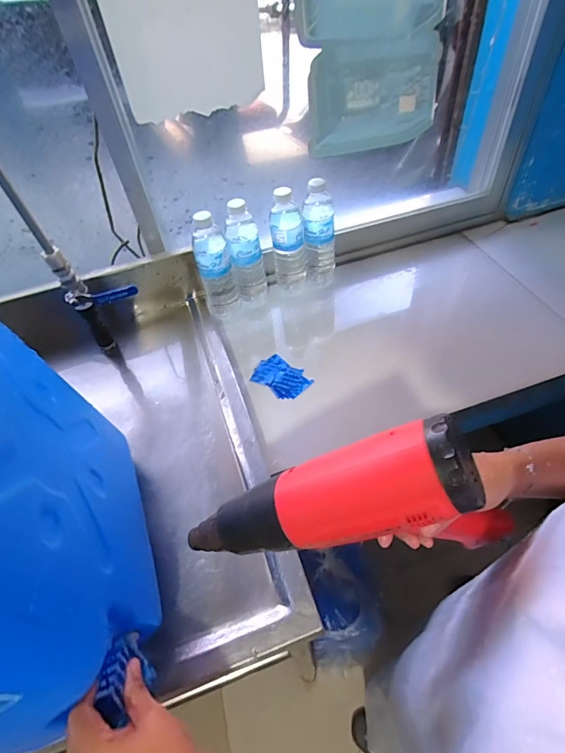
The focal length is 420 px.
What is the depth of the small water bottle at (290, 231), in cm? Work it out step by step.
Endpoints: (281, 186), (293, 286)
Physical size ≈ 19.1 cm
Size in the image = √((293 − 281)² + (286 − 186)²) = 101 px
Distance from the camera = focal length × physical size / size in the image = 420 × 19.1 / 101 = 79.4 cm
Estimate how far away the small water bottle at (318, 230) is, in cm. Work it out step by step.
Endpoints: (316, 177), (321, 284)
Physical size ≈ 20.7 cm
Size in the image = √((321 − 316)² + (284 − 177)²) = 107 px
Distance from the camera = focal length × physical size / size in the image = 420 × 20.7 / 107 = 81.3 cm
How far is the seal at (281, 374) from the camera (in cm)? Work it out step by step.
Endpoints: (258, 364), (303, 392)
Physical size ≈ 9.2 cm
Size in the image = √((303 − 258)² + (392 − 364)²) = 53 px
Distance from the camera = focal length × physical size / size in the image = 420 × 9.2 / 53 = 72.9 cm
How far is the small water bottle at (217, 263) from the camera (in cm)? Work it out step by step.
Endpoints: (200, 211), (226, 312)
Physical size ≈ 19.1 cm
Size in the image = √((226 − 200)² + (312 − 211)²) = 104 px
Distance from the camera = focal length × physical size / size in the image = 420 × 19.1 / 104 = 77.1 cm
